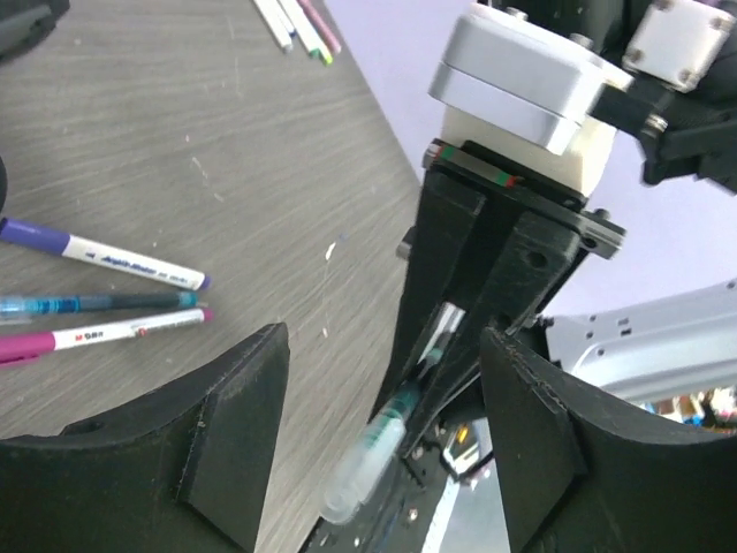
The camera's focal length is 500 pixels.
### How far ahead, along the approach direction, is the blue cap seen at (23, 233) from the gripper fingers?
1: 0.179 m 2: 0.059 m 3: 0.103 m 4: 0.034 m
3

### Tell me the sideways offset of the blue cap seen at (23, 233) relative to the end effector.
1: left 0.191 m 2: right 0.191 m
1

